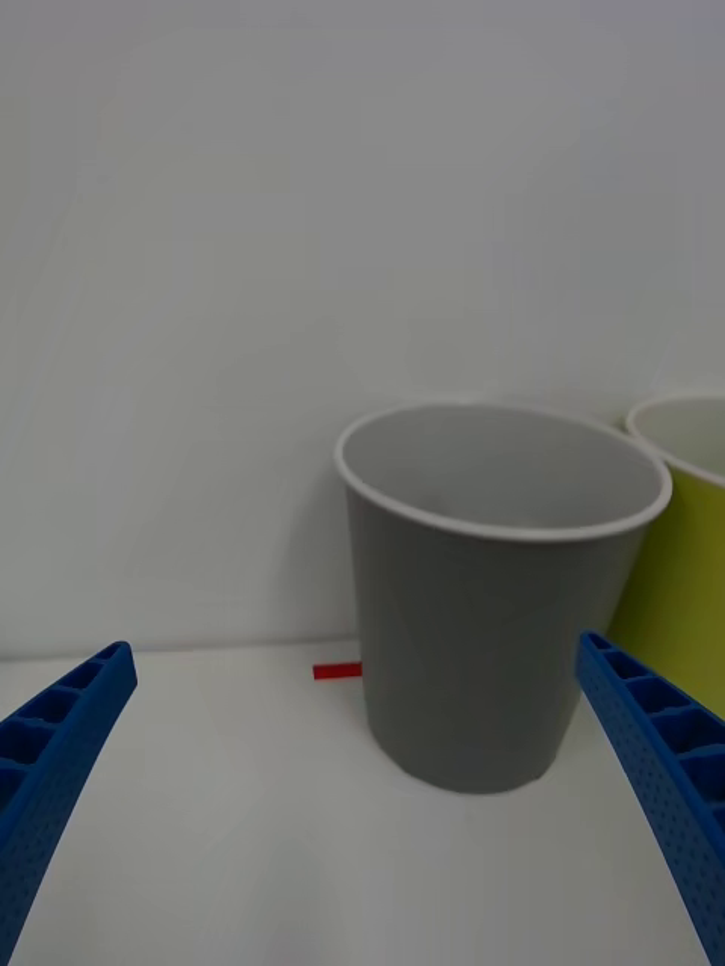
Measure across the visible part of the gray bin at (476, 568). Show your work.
Real size ≈ 28.1 cm
Opposite edges: (381, 746), (530, 409)
Apparent size = sqrt((530 - 381)^2 + (746 - 409)^2) = 368 px
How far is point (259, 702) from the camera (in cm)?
49.1
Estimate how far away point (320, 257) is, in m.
0.41
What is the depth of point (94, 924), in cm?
33.7
